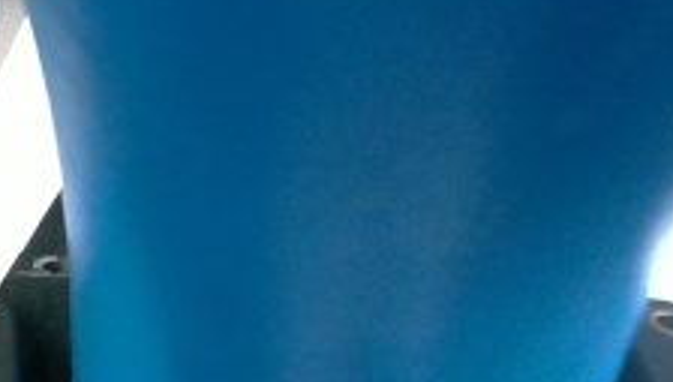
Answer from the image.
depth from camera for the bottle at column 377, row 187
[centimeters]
roughly 4.6 cm
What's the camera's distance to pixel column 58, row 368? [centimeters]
roughly 7.6 cm
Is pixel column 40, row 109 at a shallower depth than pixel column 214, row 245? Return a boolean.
false
